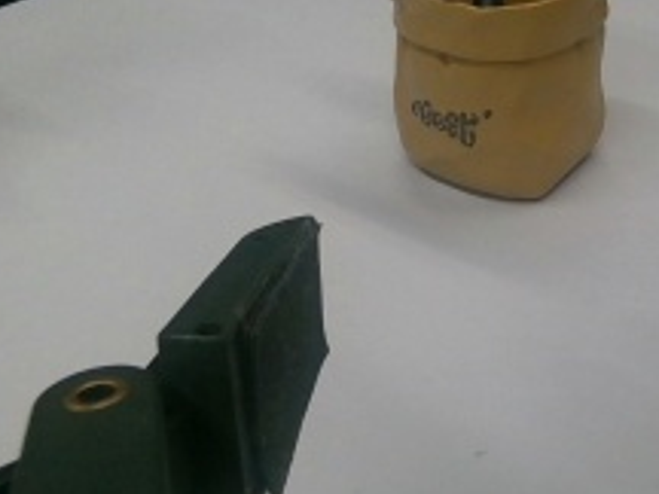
As far as I can tell, the spot at <254, 19> is 46.2 centimetres from the camera.
The range from the camera to the spot at <4, 105> is 41.7 centimetres.
The depth of the spot at <13, 135> minus the depth of the spot at <504, 160> comes out to 14.7 centimetres.
Seen from the camera, the spot at <465, 391> lies at a depth of 18.6 centimetres.
The spot at <605, 468> is at a depth of 15.7 centimetres.
From the lens, the spot at <385, 477> is about 17.2 centimetres away.
